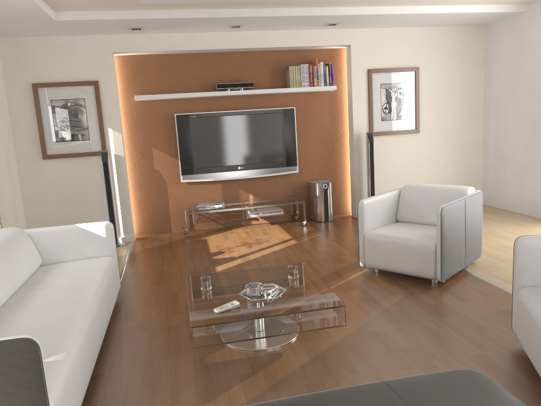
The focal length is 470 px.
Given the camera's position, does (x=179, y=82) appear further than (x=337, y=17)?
Yes

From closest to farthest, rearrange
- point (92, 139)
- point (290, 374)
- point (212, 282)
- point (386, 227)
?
point (290, 374), point (212, 282), point (386, 227), point (92, 139)

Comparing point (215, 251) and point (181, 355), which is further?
point (215, 251)

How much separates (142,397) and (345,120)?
4.94 metres

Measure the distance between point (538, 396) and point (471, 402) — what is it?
0.84 metres

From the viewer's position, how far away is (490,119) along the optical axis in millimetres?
6559

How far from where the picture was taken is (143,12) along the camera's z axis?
4836mm

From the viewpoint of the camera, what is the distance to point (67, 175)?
18.6ft

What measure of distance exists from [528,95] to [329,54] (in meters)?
2.55

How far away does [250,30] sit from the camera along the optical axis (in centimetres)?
580

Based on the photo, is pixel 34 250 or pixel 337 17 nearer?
pixel 34 250

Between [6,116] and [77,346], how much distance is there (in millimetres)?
4071

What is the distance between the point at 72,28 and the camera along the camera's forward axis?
5.08m

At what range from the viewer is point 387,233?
13.1ft

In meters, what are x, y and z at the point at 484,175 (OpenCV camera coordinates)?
(3.10, -0.40, 6.79)

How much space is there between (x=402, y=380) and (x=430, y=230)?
2.37 metres

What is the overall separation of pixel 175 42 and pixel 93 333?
405 cm

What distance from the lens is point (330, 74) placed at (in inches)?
245

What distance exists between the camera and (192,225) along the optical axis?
20.8ft

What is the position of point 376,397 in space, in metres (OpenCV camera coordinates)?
(0.40, 0.72, 1.74)

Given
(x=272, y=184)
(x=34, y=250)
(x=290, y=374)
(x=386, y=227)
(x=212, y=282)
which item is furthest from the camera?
(x=272, y=184)

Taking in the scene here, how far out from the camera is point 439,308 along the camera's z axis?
3.33m

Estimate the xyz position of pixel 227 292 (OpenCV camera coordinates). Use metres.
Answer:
(-0.28, 0.58, 3.06)
